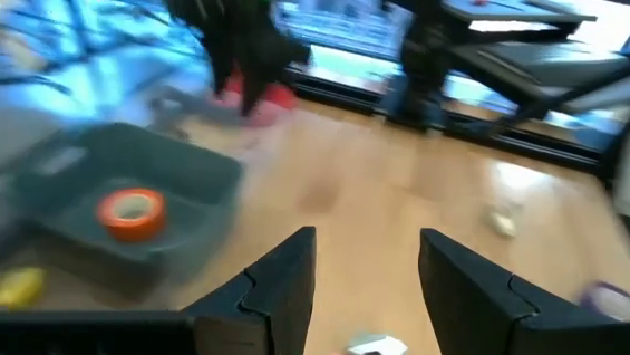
Operator: Is pixel (438, 79) in front of pixel (192, 228), as seen from the camera?
Robot: no
Operator: How far into the scene is pixel (230, 168), counting from the camera (centimetres)?
Robot: About 42 cm.
Operator: Quick one: depth of pixel (93, 237) (centimetres)?
Robot: Maybe 40 cm.
Operator: If you measured straight from pixel (414, 54) to pixel (93, 237) with a ruler, what would you get (centimetres)?
Robot: Roughly 53 cm in a straight line.
Operator: How far is pixel (414, 54) from where the picture was taken (centimetres)?
Robot: It's roughly 60 cm from the lens.
